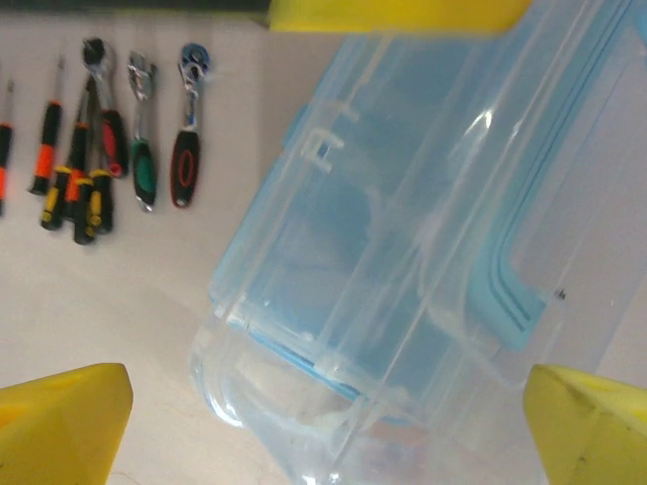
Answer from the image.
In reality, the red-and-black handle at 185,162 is two centimetres wide.
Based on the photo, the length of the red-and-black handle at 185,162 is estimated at seven centimetres.
